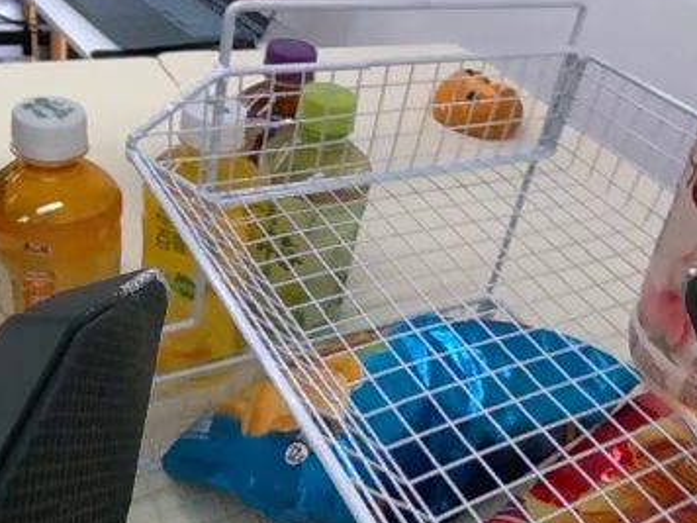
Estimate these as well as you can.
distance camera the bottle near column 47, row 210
33.5cm
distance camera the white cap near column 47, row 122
32.4cm
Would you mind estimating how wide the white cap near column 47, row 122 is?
3.1cm
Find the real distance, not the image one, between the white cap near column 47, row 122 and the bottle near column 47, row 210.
3.9cm
